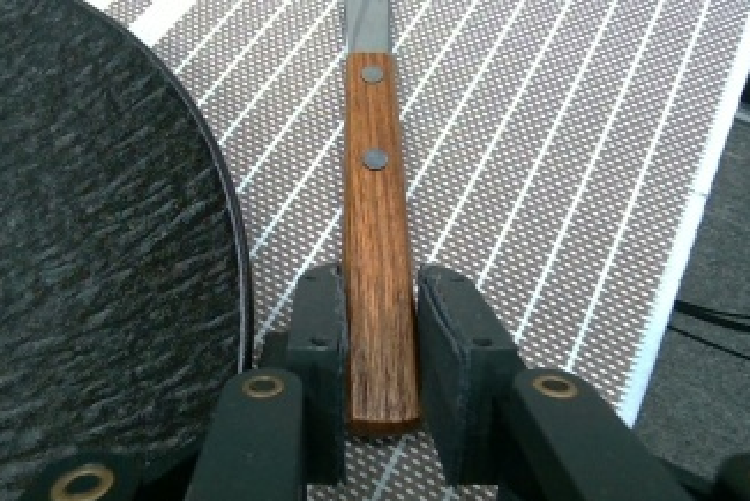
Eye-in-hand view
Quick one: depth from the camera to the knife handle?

87 mm

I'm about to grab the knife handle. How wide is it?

13 mm

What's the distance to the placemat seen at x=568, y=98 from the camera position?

141 mm

